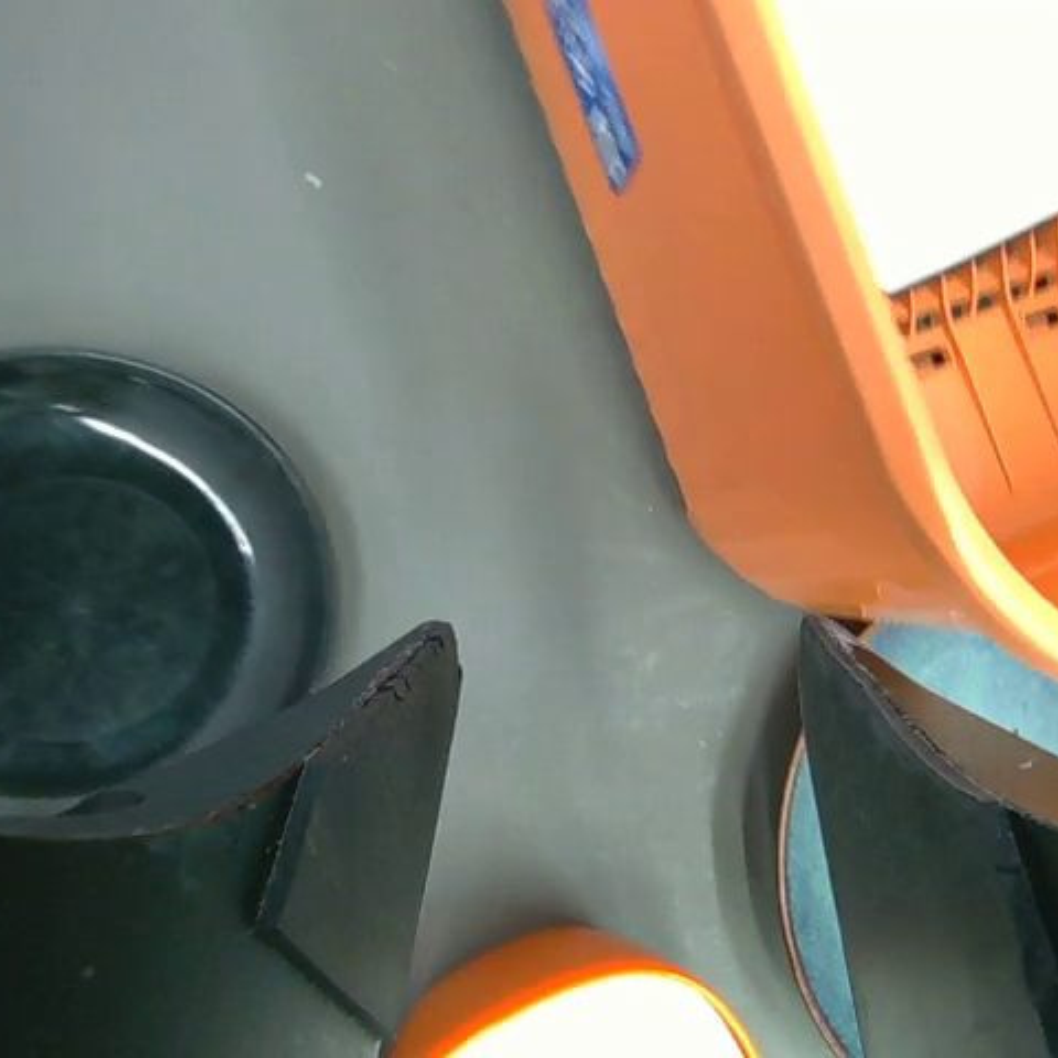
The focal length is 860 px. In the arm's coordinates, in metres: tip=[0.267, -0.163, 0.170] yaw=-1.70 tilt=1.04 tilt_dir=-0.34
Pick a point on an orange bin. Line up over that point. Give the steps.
Orange bin: at (1045, 450)
Spot straight below the gripper: (482, 646)
Gap right in the picture ≈ 0.222 m
Gap up in the picture ≈ 0.077 m
Picture right, in the arm's axes = (cos(yaw), sin(yaw)) = (cos(-1.70), sin(-1.70)) = (-0.129, -0.992)
Picture up, in the arm's axes = (-sin(yaw), cos(yaw)) = (0.992, -0.129)
Move = gap right × picture right + gap up × picture up = 0.222 × (-0.129, -0.992) + 0.077 × (0.992, -0.129) = (0.048, -0.230) m
Target = tip + move = (0.267, -0.163) + (0.048, -0.230) = (0.315, -0.393) m
Distance to move = √(0.048² + (-0.230)²) = 0.235 m
Lined up before the move (within 0.02 m)? 0.235 ≥ 0.02, so no
